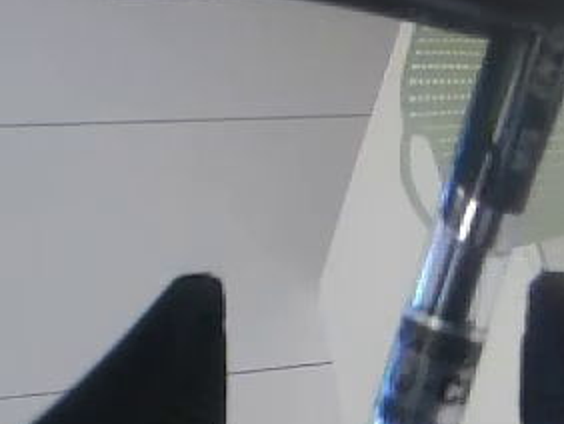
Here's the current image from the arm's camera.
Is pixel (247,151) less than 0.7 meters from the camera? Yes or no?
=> no
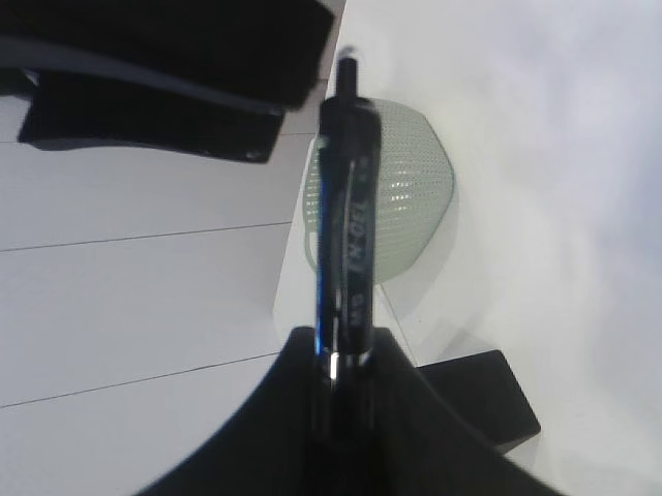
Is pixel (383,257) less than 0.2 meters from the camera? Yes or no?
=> no
